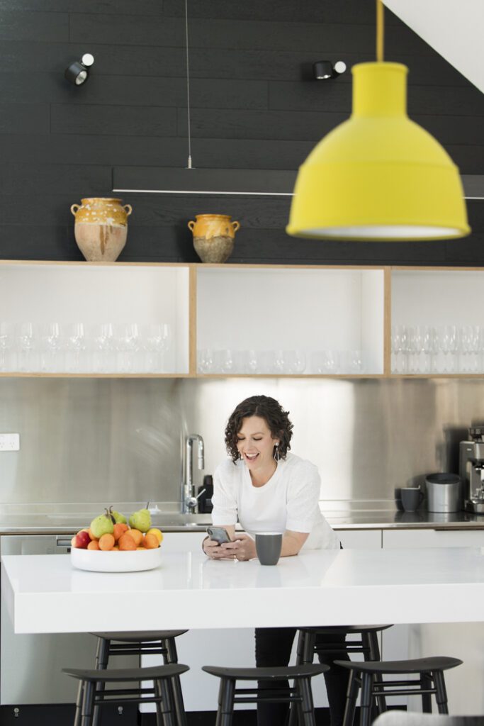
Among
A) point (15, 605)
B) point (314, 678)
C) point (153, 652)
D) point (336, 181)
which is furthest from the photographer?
point (314, 678)

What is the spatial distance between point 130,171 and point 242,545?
1582mm

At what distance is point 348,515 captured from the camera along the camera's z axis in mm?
5438

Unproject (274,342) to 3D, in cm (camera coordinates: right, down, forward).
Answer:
(17, -11, 565)

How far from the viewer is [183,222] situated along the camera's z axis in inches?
219

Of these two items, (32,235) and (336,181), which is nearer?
(336,181)

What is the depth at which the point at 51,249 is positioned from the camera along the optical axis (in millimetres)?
5430

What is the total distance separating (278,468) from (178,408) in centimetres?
170

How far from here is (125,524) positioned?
138 inches

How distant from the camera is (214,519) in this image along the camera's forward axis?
13.0 feet

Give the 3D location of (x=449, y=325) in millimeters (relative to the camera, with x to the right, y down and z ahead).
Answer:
(1097, -197, 5582)

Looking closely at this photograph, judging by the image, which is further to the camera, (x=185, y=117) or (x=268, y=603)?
(x=185, y=117)

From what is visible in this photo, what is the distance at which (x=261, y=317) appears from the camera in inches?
222

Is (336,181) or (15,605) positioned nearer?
(336,181)

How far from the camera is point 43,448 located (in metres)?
5.46

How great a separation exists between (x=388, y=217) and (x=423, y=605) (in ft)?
4.70

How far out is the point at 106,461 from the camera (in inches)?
217

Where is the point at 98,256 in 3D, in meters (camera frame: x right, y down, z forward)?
(-0.71, -0.53, 5.23)

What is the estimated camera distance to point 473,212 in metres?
5.84

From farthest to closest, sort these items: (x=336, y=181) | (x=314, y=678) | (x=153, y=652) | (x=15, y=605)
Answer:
(x=314, y=678), (x=153, y=652), (x=15, y=605), (x=336, y=181)

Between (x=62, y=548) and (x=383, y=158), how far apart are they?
316cm

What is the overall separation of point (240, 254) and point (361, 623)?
289 cm

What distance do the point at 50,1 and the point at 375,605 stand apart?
3.76 metres
